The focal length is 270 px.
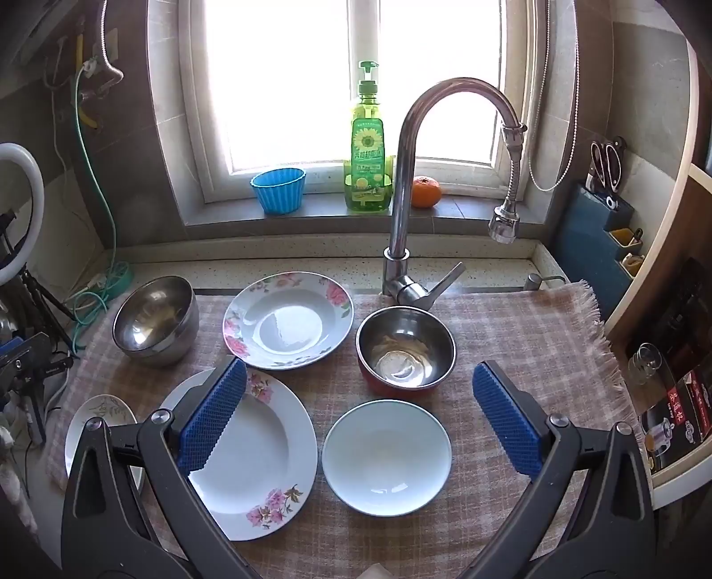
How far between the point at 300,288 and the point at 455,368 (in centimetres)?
24.8

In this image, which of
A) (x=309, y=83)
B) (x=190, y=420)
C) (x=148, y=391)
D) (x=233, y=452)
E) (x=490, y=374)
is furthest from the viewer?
(x=309, y=83)

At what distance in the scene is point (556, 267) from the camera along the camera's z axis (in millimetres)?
447

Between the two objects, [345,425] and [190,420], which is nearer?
[190,420]

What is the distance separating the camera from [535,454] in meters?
0.055

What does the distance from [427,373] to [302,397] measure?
142mm

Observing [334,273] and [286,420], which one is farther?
[334,273]

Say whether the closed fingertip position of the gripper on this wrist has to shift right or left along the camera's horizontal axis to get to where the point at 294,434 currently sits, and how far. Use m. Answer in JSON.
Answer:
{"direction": "left", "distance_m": 0.061}

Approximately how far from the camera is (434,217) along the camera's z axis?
20.06 inches

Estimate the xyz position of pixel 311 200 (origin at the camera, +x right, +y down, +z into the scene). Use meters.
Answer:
(-0.097, -0.184, 0.571)

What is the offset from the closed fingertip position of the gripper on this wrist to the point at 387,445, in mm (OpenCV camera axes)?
(27, 111, 93)

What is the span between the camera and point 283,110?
0.518m

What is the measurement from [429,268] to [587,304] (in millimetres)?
306

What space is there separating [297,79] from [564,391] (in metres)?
0.741

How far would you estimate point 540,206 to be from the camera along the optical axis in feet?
1.658

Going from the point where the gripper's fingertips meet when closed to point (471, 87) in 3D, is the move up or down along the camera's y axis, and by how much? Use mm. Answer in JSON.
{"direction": "up", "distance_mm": 253}

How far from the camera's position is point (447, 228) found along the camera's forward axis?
519 millimetres

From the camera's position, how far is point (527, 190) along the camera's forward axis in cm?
55.4

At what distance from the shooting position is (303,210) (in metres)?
0.534

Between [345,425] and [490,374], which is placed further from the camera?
[345,425]

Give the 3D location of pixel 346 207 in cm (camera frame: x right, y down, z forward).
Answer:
(-1.9, -15.7, 53.9)

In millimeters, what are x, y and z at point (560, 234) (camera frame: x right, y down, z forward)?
(440, -111, 466)

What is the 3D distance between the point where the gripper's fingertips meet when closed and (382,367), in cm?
18.6

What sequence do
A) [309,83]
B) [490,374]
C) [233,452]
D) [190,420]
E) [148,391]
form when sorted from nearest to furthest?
[190,420] < [490,374] < [233,452] < [148,391] < [309,83]

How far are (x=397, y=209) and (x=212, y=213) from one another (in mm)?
456

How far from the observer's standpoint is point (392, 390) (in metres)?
0.251

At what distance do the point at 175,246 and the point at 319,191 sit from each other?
0.369m
